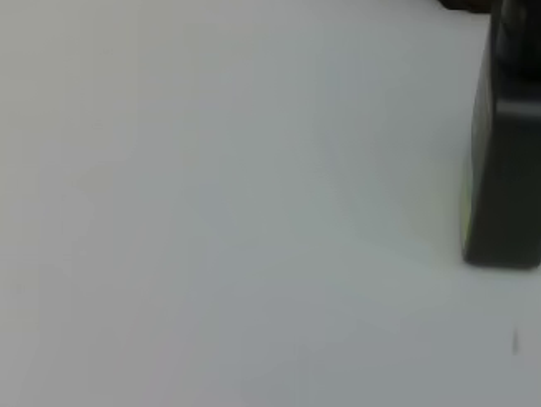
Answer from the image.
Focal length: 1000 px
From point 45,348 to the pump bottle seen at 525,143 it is 0.21m.
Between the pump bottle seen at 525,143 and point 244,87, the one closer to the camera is the pump bottle seen at 525,143.
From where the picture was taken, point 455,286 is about 0.42m away.
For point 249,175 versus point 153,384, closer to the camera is point 153,384.
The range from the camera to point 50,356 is 0.41m.
